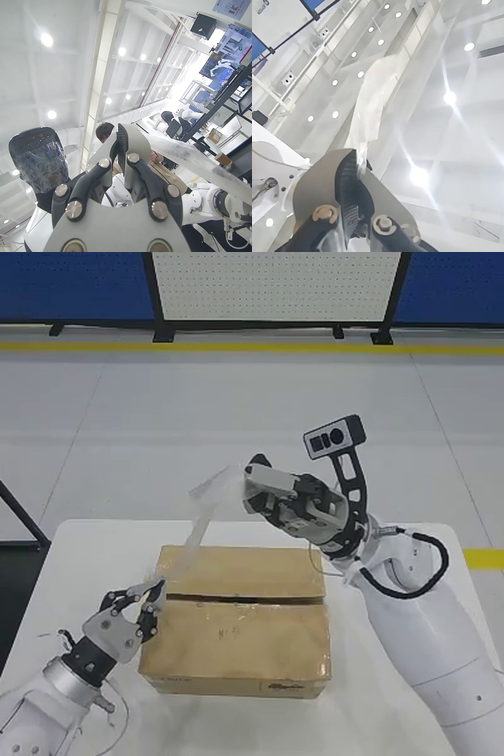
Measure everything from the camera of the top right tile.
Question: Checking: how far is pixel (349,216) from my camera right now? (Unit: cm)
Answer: 10.5 centimetres

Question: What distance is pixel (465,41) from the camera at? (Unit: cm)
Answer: 643.8 centimetres

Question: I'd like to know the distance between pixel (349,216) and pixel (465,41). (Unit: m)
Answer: 7.122 metres

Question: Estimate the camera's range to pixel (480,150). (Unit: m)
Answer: 4.735 metres

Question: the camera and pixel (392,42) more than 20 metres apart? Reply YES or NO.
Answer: NO

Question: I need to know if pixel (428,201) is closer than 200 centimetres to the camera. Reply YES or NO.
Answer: NO

